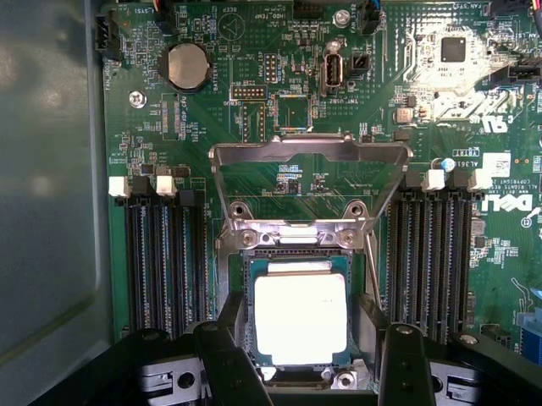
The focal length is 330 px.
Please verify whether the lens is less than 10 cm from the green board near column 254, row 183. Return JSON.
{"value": false}
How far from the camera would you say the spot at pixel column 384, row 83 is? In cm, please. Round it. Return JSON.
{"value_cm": 15}
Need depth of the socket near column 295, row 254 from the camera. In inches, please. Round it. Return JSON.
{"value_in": 6}
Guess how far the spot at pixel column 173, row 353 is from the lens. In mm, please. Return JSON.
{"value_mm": 94}
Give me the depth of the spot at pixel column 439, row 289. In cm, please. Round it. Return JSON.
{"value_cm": 16}
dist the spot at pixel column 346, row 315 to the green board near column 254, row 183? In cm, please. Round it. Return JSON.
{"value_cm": 8}
